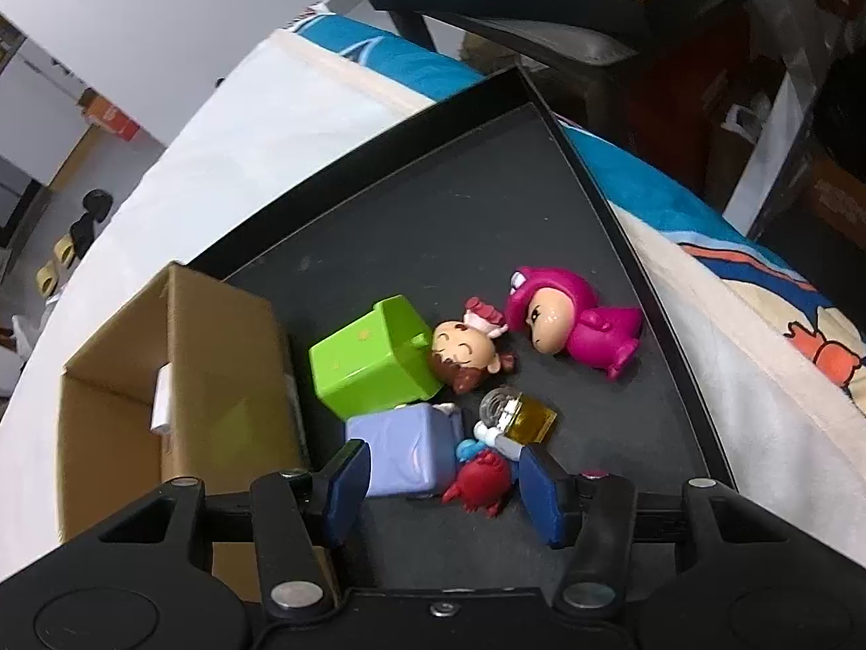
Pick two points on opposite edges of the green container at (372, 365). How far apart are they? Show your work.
Real size ≈ 6.2 cm
Opposite edges: (312, 372), (429, 343)
Size in pixels = √((429 − 312)² + (372 − 343)²) = 121 px
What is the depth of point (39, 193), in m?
2.287
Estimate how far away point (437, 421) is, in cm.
22.3
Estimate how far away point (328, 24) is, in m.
0.470
